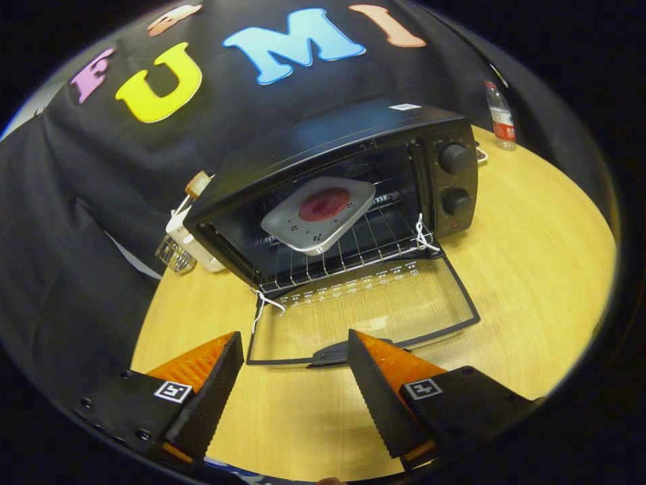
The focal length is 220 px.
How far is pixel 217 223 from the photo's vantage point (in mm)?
240

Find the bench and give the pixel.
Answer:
(534,269)

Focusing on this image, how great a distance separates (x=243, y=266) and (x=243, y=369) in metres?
0.175

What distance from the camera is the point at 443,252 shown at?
0.231 meters

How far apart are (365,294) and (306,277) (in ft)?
0.271

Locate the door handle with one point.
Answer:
(336, 353)

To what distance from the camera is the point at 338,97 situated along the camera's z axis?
481 mm

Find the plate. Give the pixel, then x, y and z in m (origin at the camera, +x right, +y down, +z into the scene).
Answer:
[319, 214], at (-0.005, -0.046, 0.310)

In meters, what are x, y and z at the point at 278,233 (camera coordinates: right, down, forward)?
(-0.062, -0.015, 0.303)

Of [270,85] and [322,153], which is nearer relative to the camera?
[322,153]

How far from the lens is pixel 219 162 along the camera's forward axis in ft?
1.835

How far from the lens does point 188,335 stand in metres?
0.339

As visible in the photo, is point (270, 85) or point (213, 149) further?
point (213, 149)

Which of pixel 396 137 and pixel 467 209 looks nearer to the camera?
pixel 396 137

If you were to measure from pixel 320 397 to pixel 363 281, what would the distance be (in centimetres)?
18.6

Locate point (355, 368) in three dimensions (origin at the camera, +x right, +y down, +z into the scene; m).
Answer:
(0.023, 0.091, 0.113)

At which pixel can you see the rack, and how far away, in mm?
(359, 249), 281 mm

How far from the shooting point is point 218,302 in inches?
14.93

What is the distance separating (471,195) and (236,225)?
31.8cm

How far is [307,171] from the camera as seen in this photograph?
0.185 metres

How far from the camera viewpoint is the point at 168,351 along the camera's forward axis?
0.319 metres
